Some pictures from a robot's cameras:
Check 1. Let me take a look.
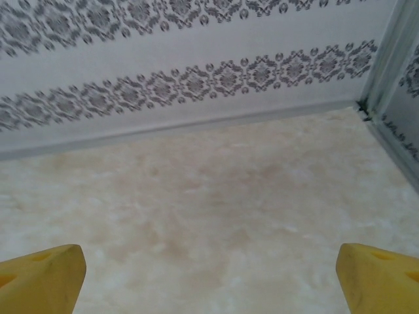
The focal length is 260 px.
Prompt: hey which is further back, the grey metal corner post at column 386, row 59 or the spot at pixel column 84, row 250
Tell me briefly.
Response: The grey metal corner post at column 386, row 59 is the more distant one.

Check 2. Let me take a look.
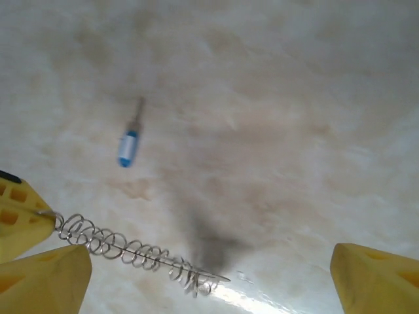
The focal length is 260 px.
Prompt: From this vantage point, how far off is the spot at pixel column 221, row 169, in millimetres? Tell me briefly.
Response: Somewhere near 265 millimetres.

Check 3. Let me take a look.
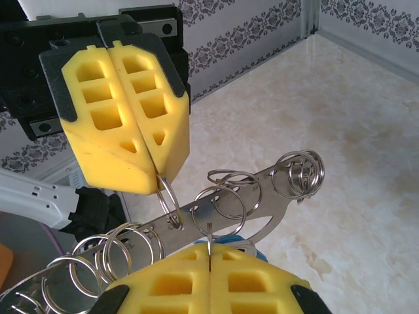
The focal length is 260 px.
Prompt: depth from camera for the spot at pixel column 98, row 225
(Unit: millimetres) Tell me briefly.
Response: Roughly 456 millimetres.

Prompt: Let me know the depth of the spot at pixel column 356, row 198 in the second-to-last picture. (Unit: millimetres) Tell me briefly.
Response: 203 millimetres, roughly.

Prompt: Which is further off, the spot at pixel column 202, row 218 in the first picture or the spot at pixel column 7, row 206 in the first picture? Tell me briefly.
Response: The spot at pixel column 7, row 206 in the first picture is more distant.

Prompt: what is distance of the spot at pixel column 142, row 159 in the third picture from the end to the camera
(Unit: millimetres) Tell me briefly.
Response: I'd estimate 452 millimetres.

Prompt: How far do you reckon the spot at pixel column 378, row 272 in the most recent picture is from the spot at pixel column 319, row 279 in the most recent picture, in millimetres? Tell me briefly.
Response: About 90 millimetres.

